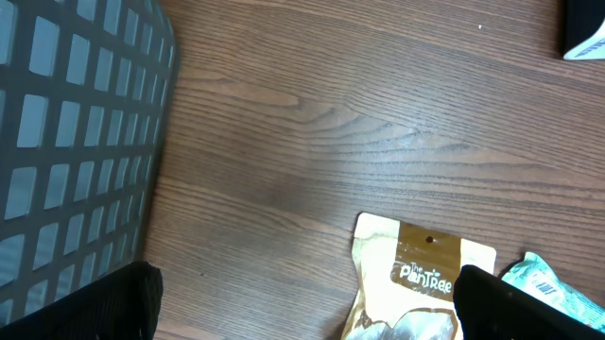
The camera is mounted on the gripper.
Q1. Measure the sideways offset of the crinkly glossy mint plastic wrapper at (532, 277) from the jaws. In meters, please. Return JSON. Count right as positive.
A1. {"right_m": 0.242}

Q2. In this picture, how far from the camera is the crinkly glossy mint plastic wrapper at (532, 277) (meters)? Return JSON.
A2. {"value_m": 0.321}

